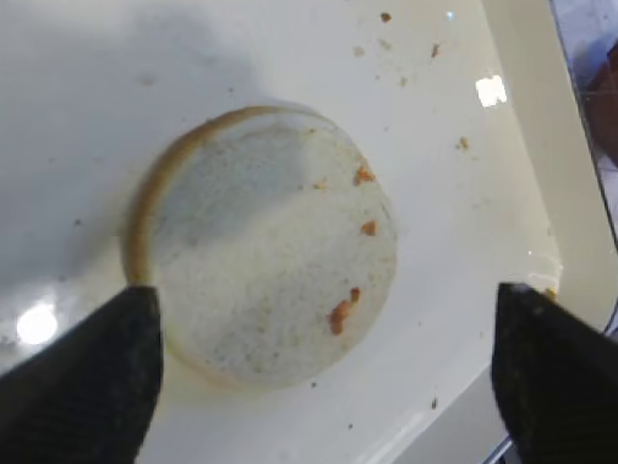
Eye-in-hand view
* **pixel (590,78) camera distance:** 23.7cm
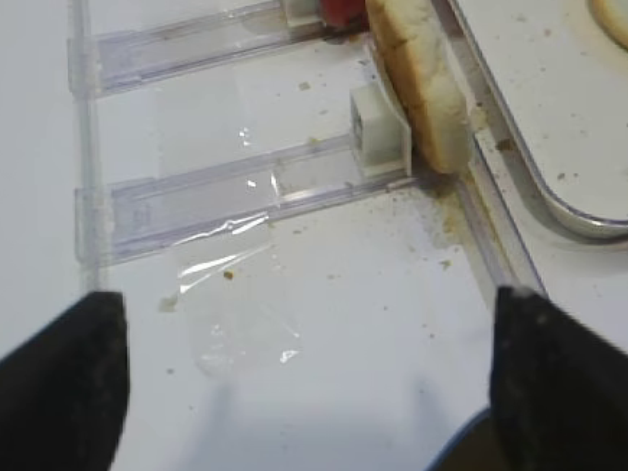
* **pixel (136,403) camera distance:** 28.7cm
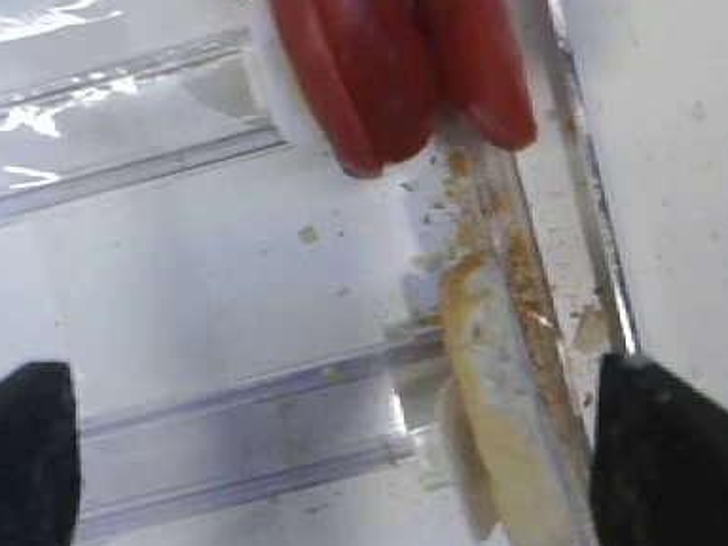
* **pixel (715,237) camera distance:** 27.3cm
